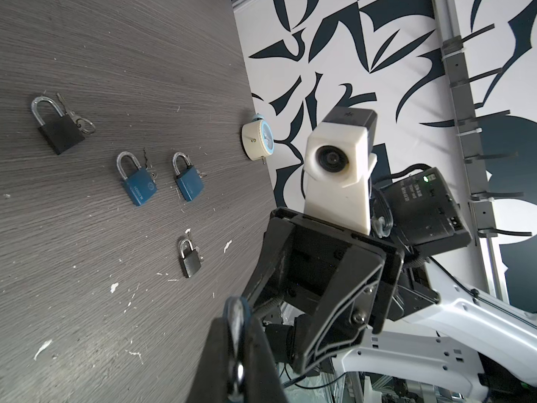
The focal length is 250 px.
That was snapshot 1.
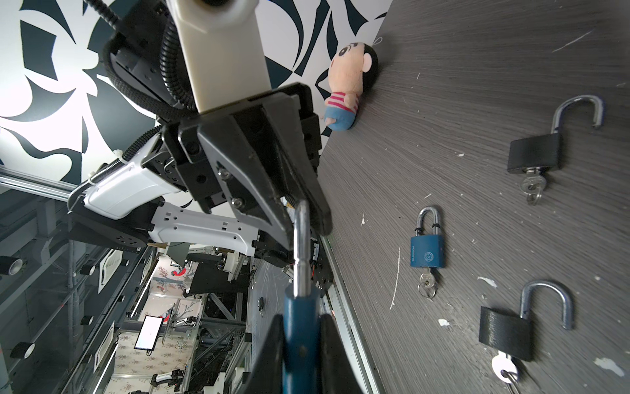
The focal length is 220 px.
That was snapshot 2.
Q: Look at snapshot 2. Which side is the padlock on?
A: Right
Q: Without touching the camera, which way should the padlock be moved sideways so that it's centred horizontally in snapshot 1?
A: Right
